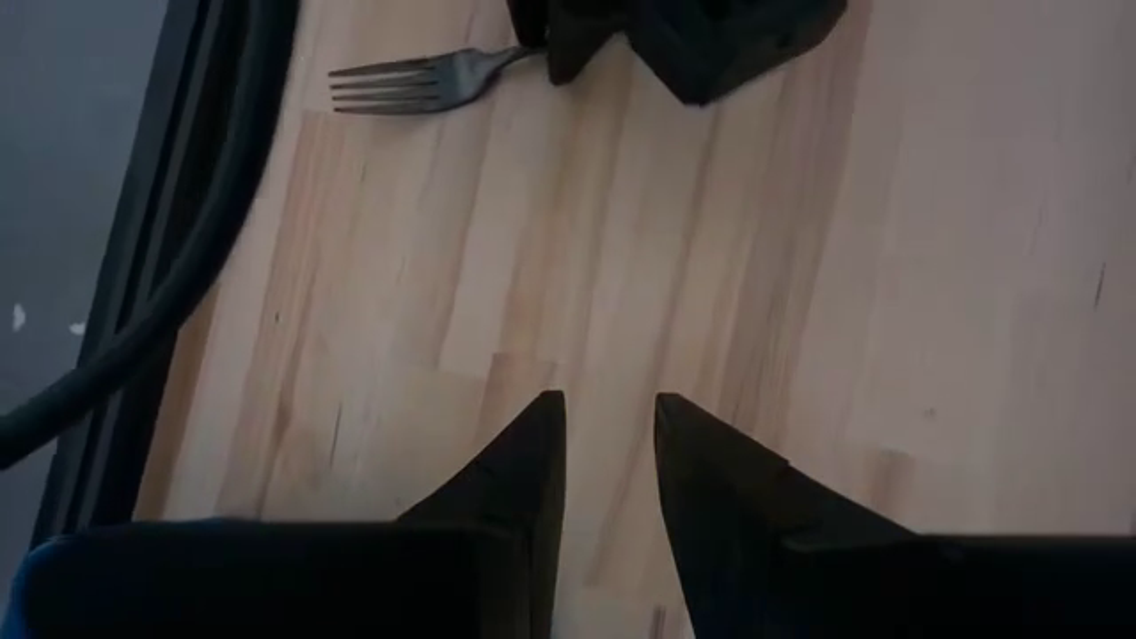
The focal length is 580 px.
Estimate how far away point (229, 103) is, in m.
0.271
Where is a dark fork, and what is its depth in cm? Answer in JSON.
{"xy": [423, 86], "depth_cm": 25.4}
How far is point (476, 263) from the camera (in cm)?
24.3
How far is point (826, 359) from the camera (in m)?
0.213
